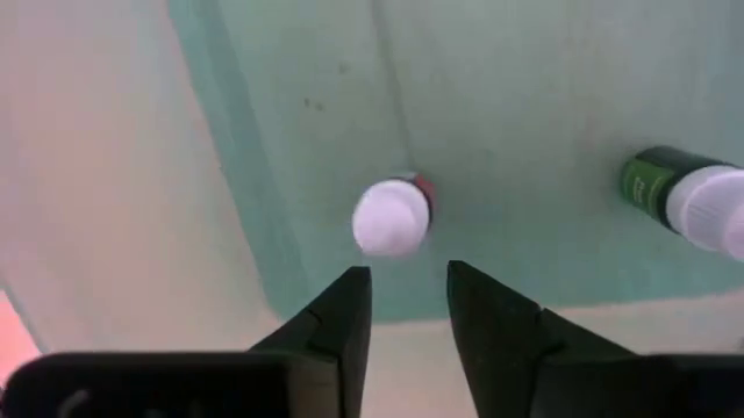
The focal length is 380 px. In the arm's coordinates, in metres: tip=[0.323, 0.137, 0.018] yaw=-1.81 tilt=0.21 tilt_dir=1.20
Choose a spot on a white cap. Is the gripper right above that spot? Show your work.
White cap: pixel (391, 213)
Spot straight below the gripper: (416, 252)
Gap right in the picture ≈ -0.003 m
Gap up in the picture ≈ 0.026 m
Picture right, in the arm's axes = (cos(yaw), sin(yaw)) = (cos(-1.81), sin(-1.81)) = (-0.237, -0.972)
Picture up, in the arm's axes = (-sin(yaw), cos(yaw)) = (0.972, -0.237)
Move = gap right × picture right + gap up × picture up = -0.003 × (-0.237, -0.972) + 0.026 × (0.972, -0.237) = (0.026, -0.003) m
New position = tip + move = (0.323, 0.137) + (0.026, -0.003) = (0.349, 0.134) m
Distance to move = √(0.026² + (-0.003)²) = 0.026 m
Lined up (within 0.02 m)? 0.026 ≥ 0.02, so no
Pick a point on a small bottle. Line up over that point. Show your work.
Small bottle: pixel (682, 186)
Spot straight below the gripper: (416, 252)
Gap right in the picture ≈ 0.058 m
Gap up in the picture ≈ 0.033 m
Picture right, in the arm's axes = (cos(yaw), sin(yaw)) = (cos(-1.81), sin(-1.81)) = (-0.237, -0.972)
Picture up, in the arm's axes = (-sin(yaw), cos(yaw)) = (0.972, -0.237)
Move = gap right × picture right + gap up × picture up = 0.058 × (-0.237, -0.972) + 0.033 × (0.972, -0.237) = (0.018, -0.064) m
New position = tip + move = (0.323, 0.137) + (0.018, -0.064) = (0.341, 0.073) m
Distance to move = √(0.018² + (-0.064)²) = 0.066 m
Lined up before moving (within 0.02 m)? 0.066 ≥ 0.02, so no
